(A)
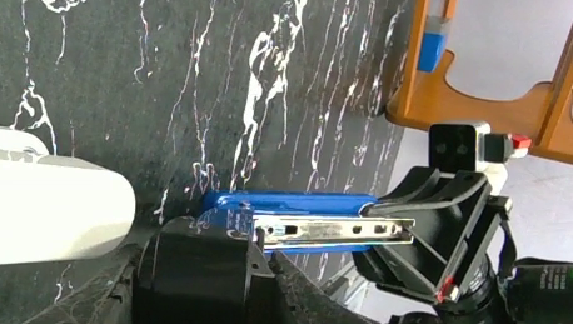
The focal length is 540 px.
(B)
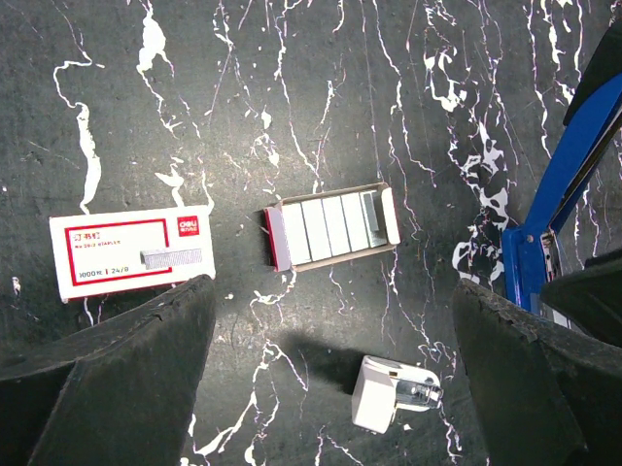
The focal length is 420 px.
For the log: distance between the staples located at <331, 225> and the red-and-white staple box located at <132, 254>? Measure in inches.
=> Around 4.3 in.
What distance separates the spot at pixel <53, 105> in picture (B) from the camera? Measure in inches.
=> It's about 8.1 in away.
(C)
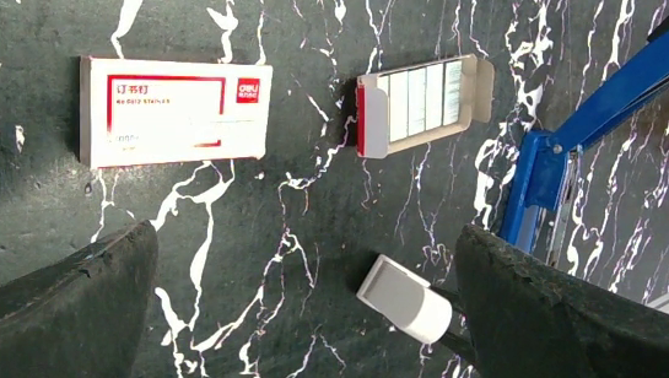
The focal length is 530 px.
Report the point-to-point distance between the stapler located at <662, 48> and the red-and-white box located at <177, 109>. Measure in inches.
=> approx 10.3 in
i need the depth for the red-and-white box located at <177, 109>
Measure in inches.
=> The red-and-white box located at <177, 109> sits about 7.4 in away.
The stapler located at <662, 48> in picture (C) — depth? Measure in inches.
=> Looks like 11.5 in.
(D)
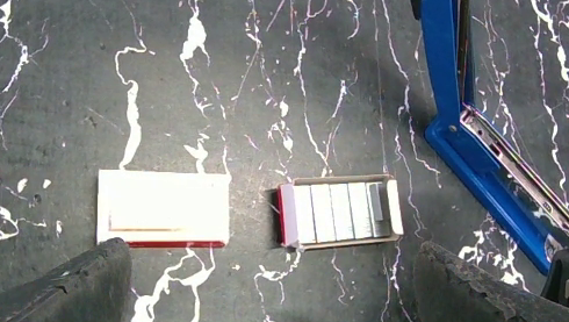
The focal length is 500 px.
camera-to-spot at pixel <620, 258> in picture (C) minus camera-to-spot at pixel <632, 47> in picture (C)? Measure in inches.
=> I'd say 4.7 in.
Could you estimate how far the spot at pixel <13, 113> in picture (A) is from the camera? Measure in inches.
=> Approximately 5.5 in.
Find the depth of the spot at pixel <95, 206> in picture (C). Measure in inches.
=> That's 7.7 in.
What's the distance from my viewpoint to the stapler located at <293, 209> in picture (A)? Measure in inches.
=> The camera is 11.5 in from the stapler located at <293, 209> in picture (A).
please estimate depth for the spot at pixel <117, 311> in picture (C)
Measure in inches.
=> Close to 4.6 in.
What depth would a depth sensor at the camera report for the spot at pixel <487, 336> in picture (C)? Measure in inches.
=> About 4.8 in.
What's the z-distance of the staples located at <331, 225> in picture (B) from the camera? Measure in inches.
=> About 9.9 in.
